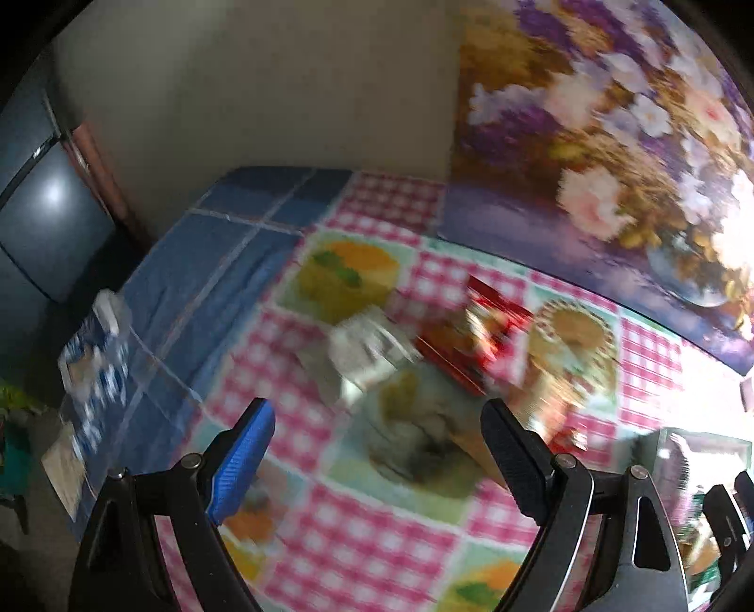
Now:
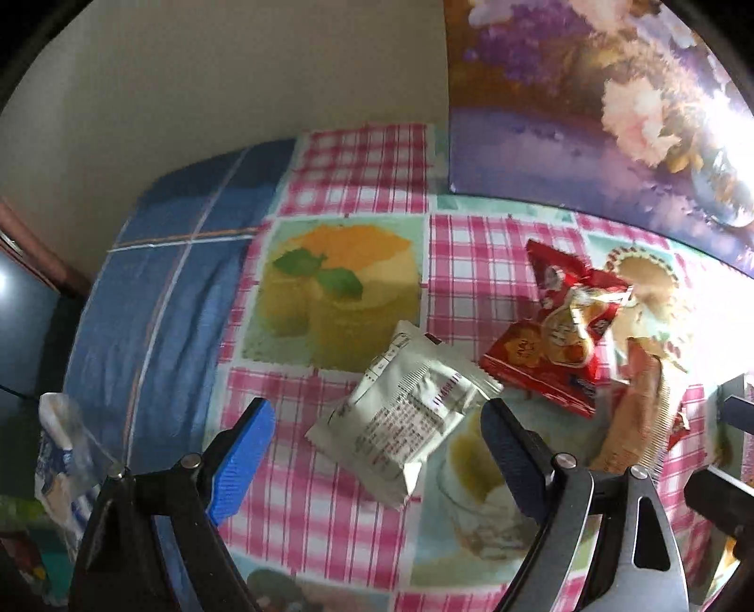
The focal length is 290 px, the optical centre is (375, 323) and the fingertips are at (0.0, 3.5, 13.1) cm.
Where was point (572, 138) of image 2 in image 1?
[532, 212]
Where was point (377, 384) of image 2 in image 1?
[347, 333]
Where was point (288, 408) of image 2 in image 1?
[292, 337]
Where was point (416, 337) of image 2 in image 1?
[379, 315]
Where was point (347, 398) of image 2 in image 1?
[327, 339]
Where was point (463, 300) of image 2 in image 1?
[417, 304]
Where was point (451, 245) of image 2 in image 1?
[424, 271]
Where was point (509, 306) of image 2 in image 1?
[447, 315]
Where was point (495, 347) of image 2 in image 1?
[425, 332]
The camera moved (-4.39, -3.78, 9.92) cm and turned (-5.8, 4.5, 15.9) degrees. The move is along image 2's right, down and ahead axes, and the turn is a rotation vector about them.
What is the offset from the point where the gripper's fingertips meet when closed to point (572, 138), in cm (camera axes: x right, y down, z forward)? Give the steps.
Same point in image 1: (532, 212)
Lens distortion: too large to triangulate
Estimated depth ≈ 13.8 cm
Right of the camera ≈ 14.0 cm
Down from the camera ≈ -13.1 cm
Offset = (right, down, depth) - fingertips = (14.0, -13.1, 13.8) - (0.0, 3.5, 13.1) = (14.0, -16.6, 0.7) cm
Between the fingers? no
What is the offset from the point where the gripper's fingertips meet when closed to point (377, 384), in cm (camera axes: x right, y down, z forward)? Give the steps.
Same point in image 1: (347, 333)
Lens distortion: small
Corrected for the turn = (347, 333) rotated by (5.8, -4.5, -15.9) degrees = (324, 314)
Disparity in y = 314 - 384 = -70 px
Pixels from centre = 314 - 323 = -9 px
Depth = (focal length · move down - pixels from centre · move ahead) / disparity = (290 · (-3.78) - (-9) · 9.92) / (-70) = (-1096.2 - (-89.28)) / (-70) = -1006.92 / (-70) = 14.4 cm
Right of the camera = (x - centre x) · depth / focal length = (377 - 375) · 14.4 / 290 = 0.1 cm
Down from the camera = (y - centre y) · depth / focal length = (384 - 323) · 14.4 / 290 = 3.0 cm
Offset = (right, down, depth) - fingertips = (0.1, 3.0, 14.4) - (0.0, 3.5, 13.1) = (0.1, -0.5, 1.3) cm
Between the fingers? maybe
